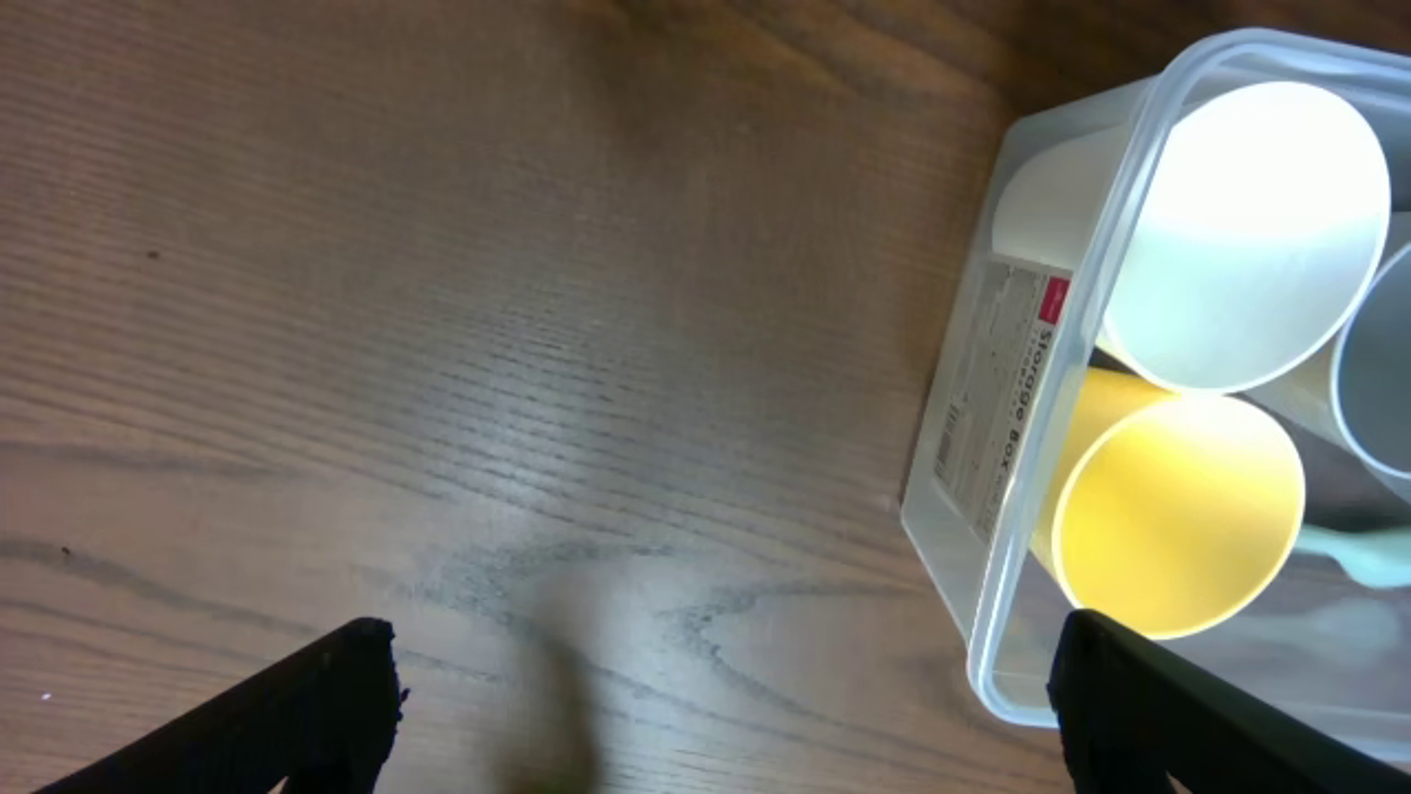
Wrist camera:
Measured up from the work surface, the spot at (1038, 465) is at 4 in.
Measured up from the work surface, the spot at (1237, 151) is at 3 in.
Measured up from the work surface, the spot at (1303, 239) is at 3 in.
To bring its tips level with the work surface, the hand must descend 7 in.
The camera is 10 in above the work surface.
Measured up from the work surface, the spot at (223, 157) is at 0 in.
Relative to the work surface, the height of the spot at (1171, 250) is 3 in.
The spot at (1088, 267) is 4 in above the work surface.
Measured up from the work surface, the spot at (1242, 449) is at 3 in.
